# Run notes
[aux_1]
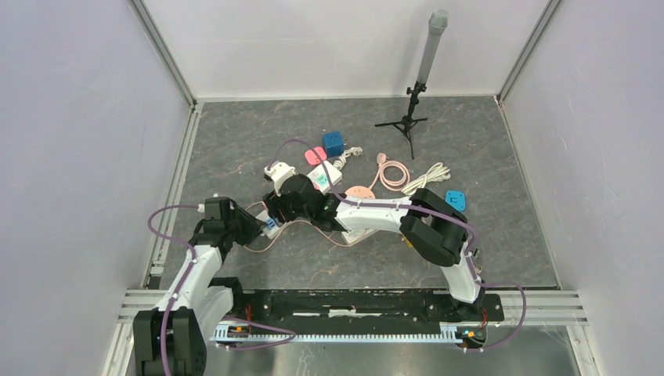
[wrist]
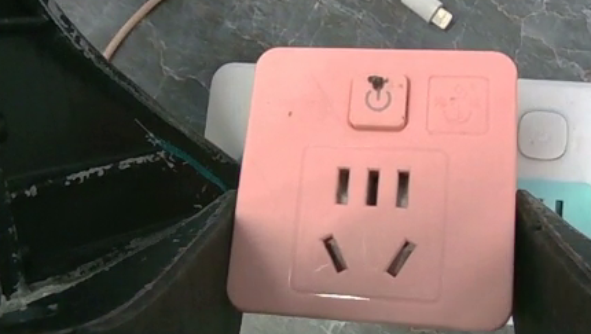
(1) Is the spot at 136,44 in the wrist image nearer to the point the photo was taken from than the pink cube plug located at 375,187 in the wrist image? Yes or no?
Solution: No
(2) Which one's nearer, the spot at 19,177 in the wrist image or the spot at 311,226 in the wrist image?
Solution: The spot at 311,226 in the wrist image
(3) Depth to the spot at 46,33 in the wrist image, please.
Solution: 14.9 centimetres
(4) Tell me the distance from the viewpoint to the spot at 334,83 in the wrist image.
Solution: 12.8 centimetres
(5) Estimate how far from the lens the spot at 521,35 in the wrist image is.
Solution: 21.1 centimetres
